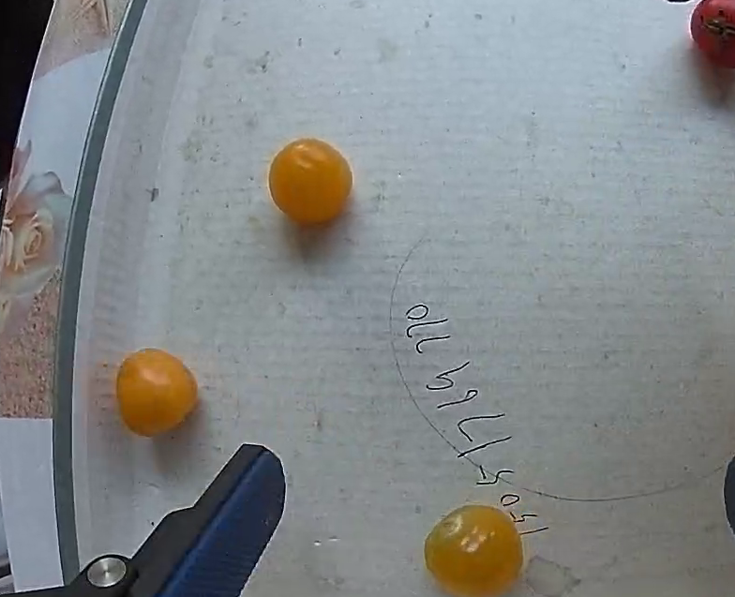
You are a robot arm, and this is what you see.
the point at x=446, y=27 camera distance ... 15 centimeters.
range to the point at x=203, y=350 ... 15 centimeters.
camera depth of the point at x=476, y=322 ... 14 centimeters.
